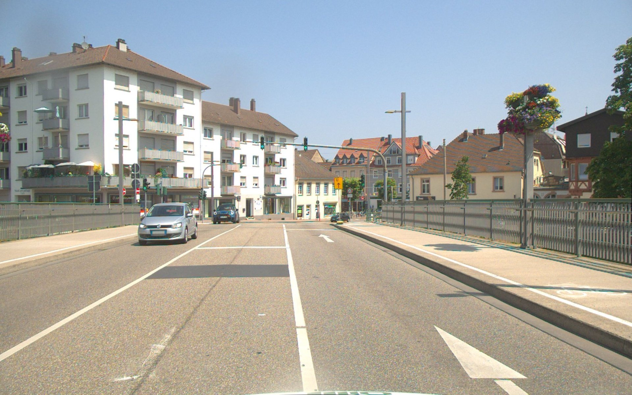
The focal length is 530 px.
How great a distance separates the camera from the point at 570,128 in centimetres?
5567

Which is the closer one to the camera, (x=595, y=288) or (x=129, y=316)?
(x=129, y=316)

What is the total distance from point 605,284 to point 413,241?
29.4 feet

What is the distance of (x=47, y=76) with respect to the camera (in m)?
55.4

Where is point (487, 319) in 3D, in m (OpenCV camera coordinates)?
(2.18, 1.56, 6.98)

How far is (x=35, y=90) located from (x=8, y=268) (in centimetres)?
5184

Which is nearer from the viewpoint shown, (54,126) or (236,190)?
(54,126)

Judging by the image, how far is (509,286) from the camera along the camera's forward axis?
8.53 meters

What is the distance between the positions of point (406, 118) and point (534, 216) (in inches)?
626

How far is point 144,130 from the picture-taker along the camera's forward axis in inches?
2157

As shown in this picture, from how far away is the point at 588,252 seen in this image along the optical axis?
38.8 feet

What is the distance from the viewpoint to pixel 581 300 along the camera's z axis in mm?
7358

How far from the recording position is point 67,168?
179 feet

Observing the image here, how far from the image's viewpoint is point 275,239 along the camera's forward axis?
20.4 m

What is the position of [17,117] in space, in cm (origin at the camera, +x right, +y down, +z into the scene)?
(-3300, -801, 5785)

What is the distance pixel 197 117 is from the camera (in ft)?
206

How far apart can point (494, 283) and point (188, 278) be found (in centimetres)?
562

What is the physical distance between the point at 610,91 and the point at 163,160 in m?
42.1

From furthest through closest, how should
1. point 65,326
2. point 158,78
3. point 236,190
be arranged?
point 236,190 > point 158,78 > point 65,326

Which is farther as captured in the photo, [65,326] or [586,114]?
[586,114]

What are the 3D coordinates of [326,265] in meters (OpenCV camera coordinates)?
(0.11, 1.58, 12.45)

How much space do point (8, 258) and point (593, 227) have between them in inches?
548

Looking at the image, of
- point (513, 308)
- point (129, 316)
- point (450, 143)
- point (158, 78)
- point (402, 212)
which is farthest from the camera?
point (450, 143)
